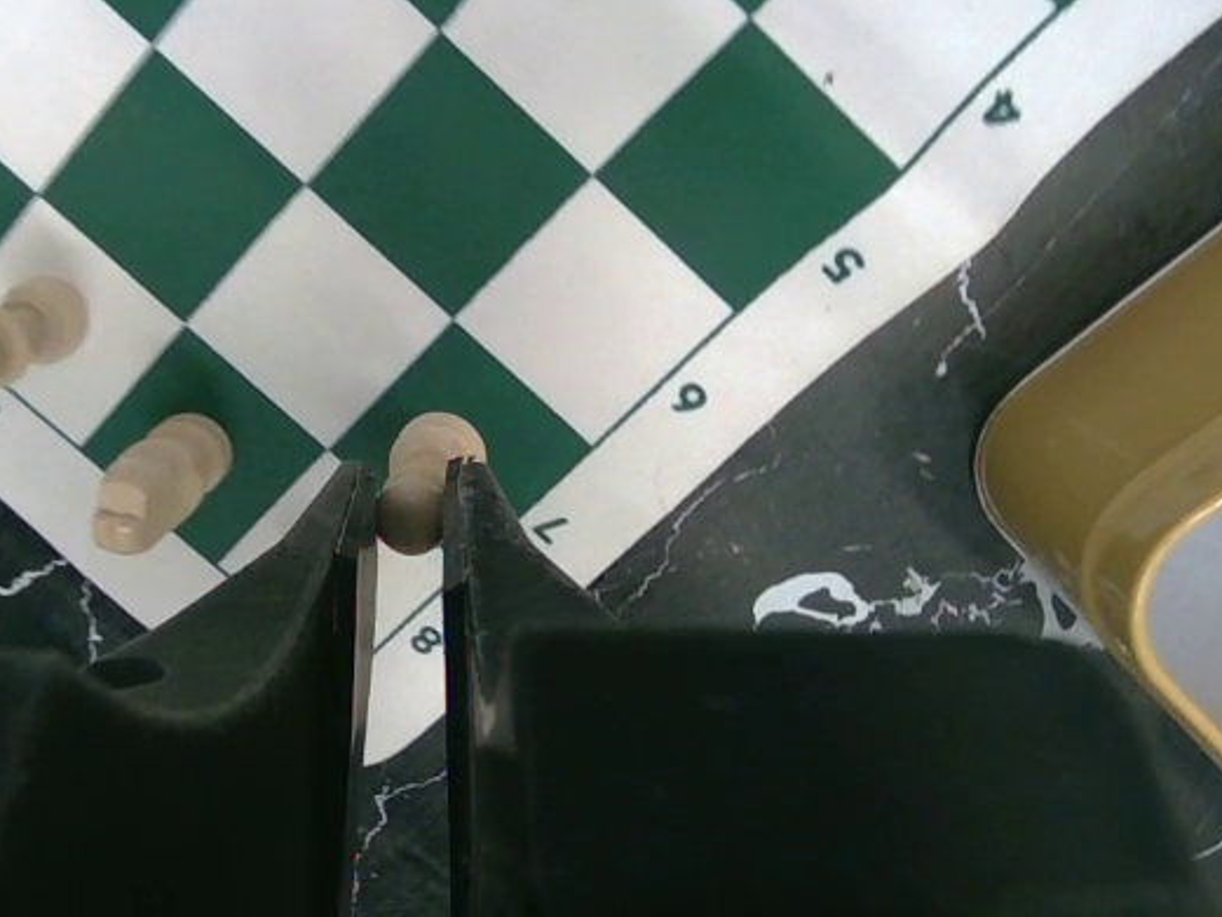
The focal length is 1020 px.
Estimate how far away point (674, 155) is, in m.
0.18
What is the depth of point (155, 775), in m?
0.05
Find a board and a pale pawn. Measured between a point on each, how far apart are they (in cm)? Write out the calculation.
Board: at (493, 102), depth ~ 18.0 cm
Pale pawn: at (167, 470), depth ~ 18.0 cm
Difference across the image ~ 8.7 cm
Depth difference = 18.0 - 18.0 = 0.0 cm
Distance = sqrt(difference across the image**2 + depth difference**2) = sqrt(8.7**2 + 0.0**2) = 8.7 cm
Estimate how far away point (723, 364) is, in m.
0.19
